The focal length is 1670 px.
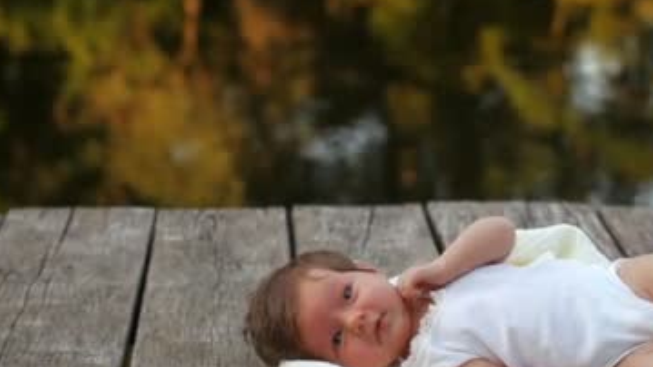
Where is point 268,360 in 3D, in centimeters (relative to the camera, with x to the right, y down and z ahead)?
(-9, 28, 265)

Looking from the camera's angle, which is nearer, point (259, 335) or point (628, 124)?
point (259, 335)

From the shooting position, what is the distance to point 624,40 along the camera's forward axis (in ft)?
32.1

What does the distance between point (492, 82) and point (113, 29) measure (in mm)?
2273

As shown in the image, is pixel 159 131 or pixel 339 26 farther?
pixel 339 26

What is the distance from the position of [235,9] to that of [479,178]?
2984 mm

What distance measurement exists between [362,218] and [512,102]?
520 cm

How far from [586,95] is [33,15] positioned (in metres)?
3.34

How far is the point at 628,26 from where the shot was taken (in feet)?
32.8

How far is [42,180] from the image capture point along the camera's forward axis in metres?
7.84

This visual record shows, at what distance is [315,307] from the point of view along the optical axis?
2.54 metres

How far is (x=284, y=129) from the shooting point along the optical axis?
8.46 metres

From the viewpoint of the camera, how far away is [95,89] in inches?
349

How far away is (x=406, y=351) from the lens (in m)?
2.59

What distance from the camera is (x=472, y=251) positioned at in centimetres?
271

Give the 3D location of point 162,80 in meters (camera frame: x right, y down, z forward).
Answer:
(-0.88, -0.55, 9.05)

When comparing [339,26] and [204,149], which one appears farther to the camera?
[339,26]

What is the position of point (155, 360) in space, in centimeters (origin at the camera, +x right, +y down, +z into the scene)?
(-29, 30, 280)

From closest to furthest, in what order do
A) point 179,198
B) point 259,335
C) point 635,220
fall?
point 259,335
point 635,220
point 179,198

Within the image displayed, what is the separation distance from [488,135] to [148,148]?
5.59 ft

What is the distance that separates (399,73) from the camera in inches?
362

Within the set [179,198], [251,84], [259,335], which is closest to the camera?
[259,335]

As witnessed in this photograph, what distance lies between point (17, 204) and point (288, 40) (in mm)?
2577
